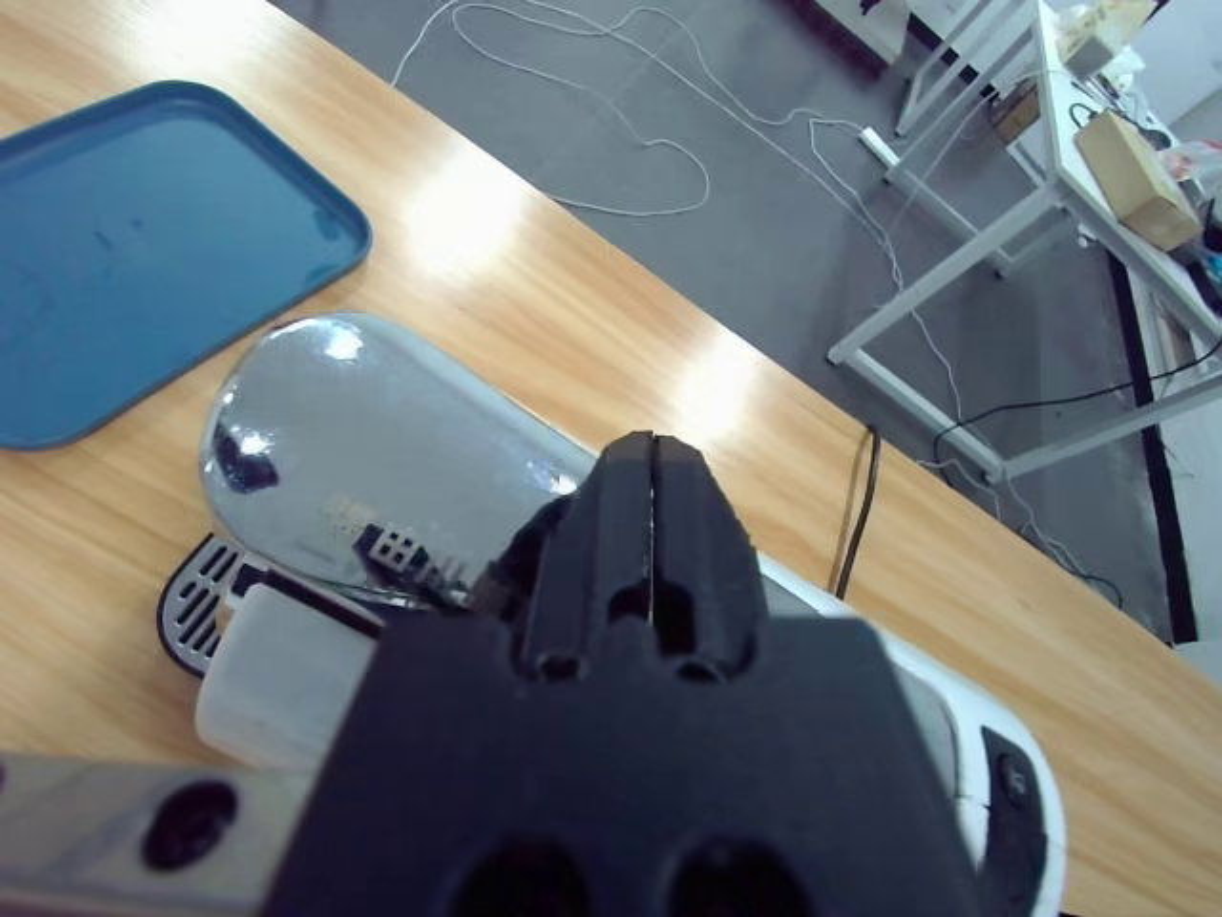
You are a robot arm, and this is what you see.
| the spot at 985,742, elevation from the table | 0.219 meters |
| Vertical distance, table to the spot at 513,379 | 0.000 meters |
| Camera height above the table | 0.321 meters |
